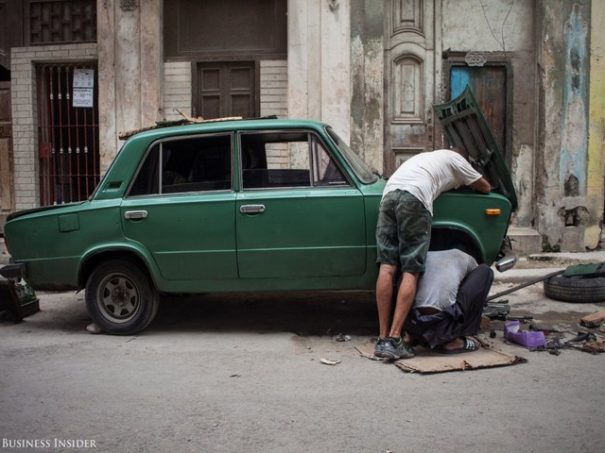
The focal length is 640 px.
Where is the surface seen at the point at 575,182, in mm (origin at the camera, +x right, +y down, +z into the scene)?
(4087, -659, 9594)

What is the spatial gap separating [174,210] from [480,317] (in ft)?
8.53

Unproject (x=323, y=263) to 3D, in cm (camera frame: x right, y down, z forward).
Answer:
(17, 31, 523)

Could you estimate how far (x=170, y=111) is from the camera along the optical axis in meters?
10.1

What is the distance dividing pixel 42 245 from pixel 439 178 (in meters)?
3.38

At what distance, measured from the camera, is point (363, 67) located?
9.62m

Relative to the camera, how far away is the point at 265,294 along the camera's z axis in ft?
22.8

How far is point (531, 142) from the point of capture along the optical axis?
9.91m

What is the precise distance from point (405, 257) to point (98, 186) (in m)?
2.69

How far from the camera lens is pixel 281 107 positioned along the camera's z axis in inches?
395

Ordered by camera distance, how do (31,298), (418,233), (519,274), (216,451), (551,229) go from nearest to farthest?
(216,451), (418,233), (31,298), (519,274), (551,229)

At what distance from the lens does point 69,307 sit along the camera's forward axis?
6.76m

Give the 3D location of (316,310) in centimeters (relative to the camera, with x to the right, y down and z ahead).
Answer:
(13, 83, 629)

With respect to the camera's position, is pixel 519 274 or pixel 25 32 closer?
pixel 519 274

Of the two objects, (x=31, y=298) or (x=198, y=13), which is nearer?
(x=31, y=298)

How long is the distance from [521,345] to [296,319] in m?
2.04

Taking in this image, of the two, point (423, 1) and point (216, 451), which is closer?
point (216, 451)

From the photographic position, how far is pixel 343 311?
245 inches

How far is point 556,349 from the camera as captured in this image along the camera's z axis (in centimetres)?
484

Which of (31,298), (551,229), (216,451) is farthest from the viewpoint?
(551,229)

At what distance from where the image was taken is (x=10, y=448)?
10.7ft

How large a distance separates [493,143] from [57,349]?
13.1 feet

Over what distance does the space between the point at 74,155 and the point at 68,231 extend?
5.57 meters
